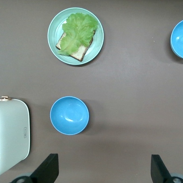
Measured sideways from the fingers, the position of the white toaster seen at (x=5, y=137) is 31.9cm to the left.
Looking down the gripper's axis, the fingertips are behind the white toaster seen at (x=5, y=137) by 29.2cm.
